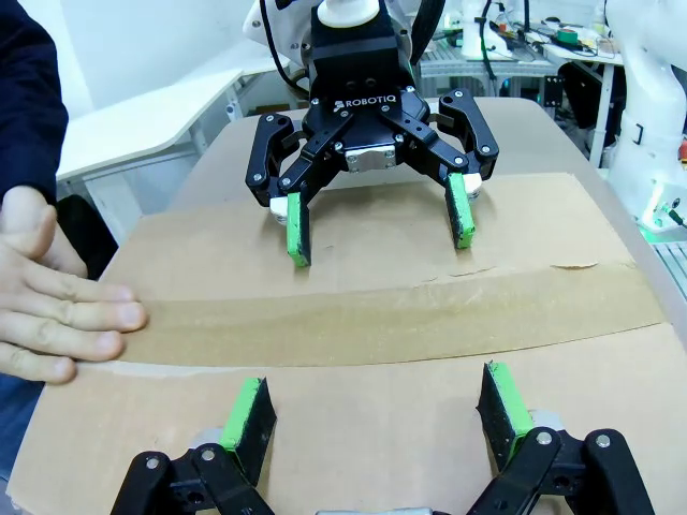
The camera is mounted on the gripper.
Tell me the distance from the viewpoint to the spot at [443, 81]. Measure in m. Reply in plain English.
The distance from the camera to the spot at [443, 81] is 1.729m.
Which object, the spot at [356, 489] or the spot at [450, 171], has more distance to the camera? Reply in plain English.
Comparing the spot at [450, 171] and the spot at [356, 489], the more distant object is the spot at [450, 171].
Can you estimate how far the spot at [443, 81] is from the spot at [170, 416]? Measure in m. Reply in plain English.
Going straight from the spot at [170, 416] to the spot at [443, 81] covers 1.933m.
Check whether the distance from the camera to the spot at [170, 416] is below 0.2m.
yes
